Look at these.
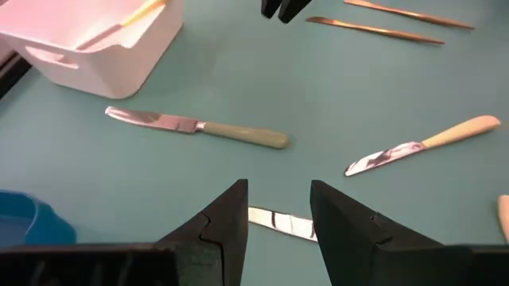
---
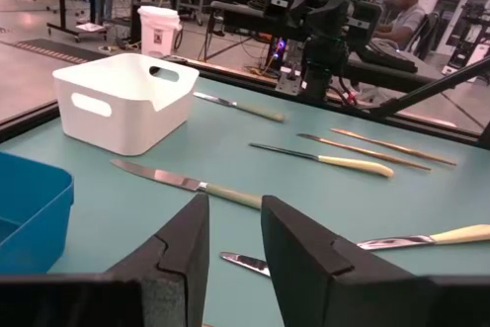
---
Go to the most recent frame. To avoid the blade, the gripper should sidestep right.
